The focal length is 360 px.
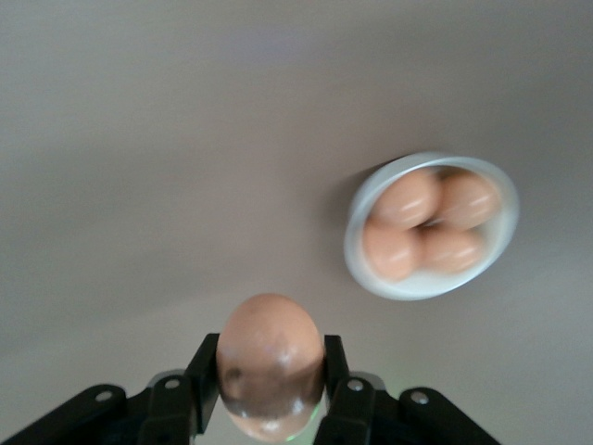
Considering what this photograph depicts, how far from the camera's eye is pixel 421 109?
0.260 meters

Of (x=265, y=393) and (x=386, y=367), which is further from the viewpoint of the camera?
(x=386, y=367)

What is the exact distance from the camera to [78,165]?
0.264 metres

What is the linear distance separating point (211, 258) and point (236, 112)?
128 mm

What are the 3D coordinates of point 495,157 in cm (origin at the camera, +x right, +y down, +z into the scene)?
(15.6, -5.3, 28.2)

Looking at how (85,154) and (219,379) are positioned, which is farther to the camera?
(85,154)

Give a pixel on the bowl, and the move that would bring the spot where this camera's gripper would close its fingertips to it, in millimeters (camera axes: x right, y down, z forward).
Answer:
[356,223], offset (58, -60, 131)

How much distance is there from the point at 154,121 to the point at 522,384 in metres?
0.491

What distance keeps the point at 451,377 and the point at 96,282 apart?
395 millimetres

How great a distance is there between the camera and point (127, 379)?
0.384 metres

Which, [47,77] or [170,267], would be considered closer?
[47,77]

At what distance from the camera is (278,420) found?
0.131 meters

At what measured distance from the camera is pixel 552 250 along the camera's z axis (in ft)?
1.094

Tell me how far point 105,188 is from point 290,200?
0.470 feet

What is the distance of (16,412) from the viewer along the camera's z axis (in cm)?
39.7

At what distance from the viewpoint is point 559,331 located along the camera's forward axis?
388mm

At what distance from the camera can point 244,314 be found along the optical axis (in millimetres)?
145

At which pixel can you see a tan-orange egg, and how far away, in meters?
(270, 358), 0.133 meters

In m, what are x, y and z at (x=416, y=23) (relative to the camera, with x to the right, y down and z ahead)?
(0.077, -0.131, 0.232)
